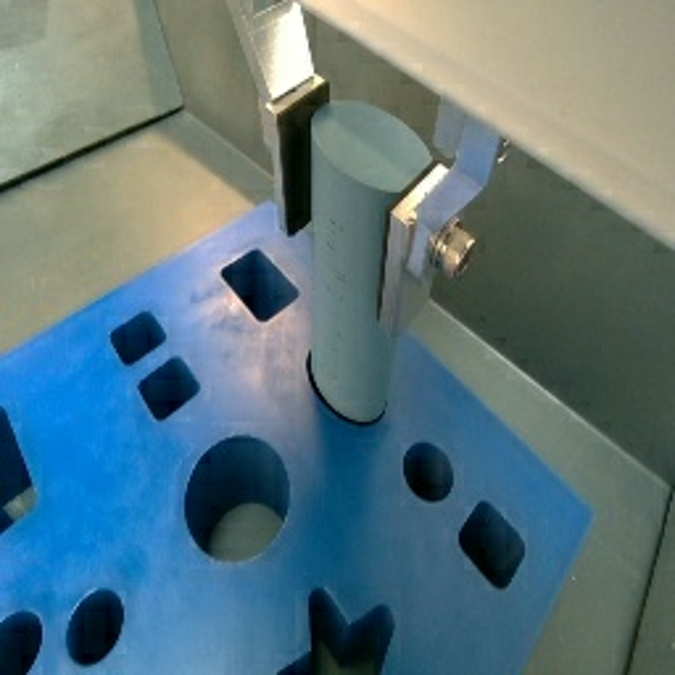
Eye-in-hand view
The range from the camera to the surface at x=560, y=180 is 23.8 cm.
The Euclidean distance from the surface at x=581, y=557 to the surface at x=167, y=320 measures 24.0 cm.
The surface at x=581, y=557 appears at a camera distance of 21.7 cm.
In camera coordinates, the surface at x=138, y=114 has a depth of 41.6 cm.
